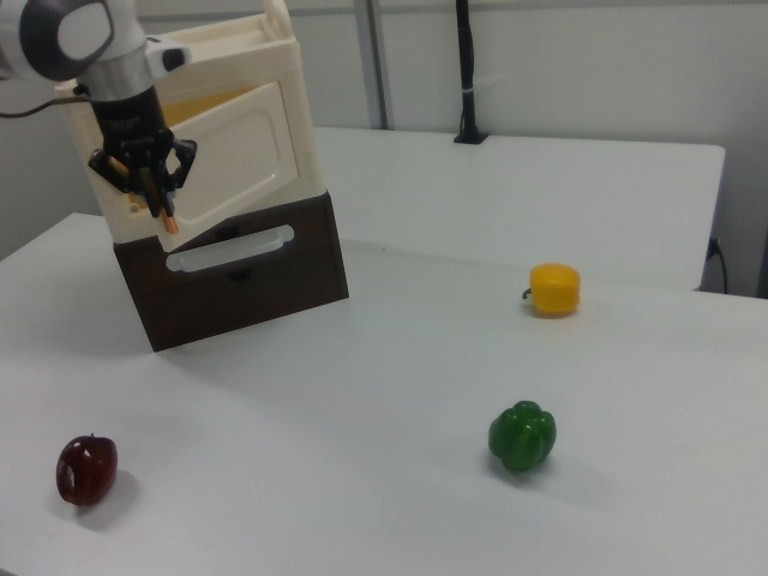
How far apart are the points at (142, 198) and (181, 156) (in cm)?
8.9
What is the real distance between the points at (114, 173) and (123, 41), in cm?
18.8
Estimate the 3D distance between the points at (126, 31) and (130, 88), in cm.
6.1
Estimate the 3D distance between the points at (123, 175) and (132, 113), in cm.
12.3
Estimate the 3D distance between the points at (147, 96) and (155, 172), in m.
0.101
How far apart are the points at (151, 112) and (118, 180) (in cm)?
11.4
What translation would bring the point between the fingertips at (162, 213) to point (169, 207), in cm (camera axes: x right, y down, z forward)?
1.4, -0.6, -1.6
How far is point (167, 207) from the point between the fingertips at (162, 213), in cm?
2.2
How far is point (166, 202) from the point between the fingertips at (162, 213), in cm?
2.8
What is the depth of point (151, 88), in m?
0.868
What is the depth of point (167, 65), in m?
0.855
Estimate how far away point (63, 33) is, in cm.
69.4
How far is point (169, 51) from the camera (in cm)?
85.1
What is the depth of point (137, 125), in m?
0.853
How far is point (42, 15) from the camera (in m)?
0.681
